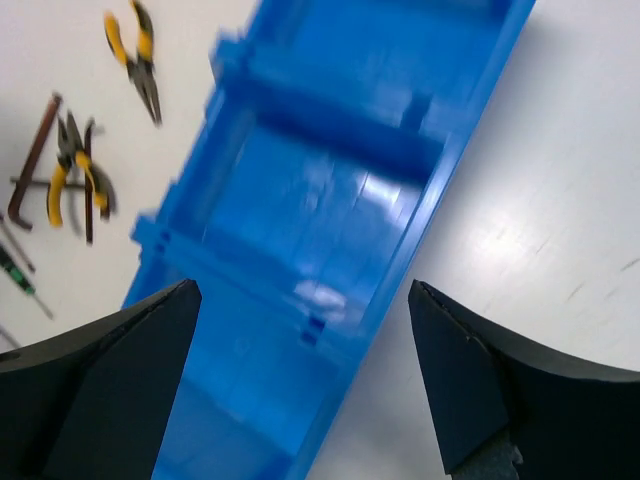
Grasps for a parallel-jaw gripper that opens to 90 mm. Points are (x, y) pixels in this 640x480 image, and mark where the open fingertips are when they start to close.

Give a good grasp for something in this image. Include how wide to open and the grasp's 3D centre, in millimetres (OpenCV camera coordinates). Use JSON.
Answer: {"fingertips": [[64, 225], [115, 184]], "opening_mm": 88, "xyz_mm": [-272, -48, 457]}

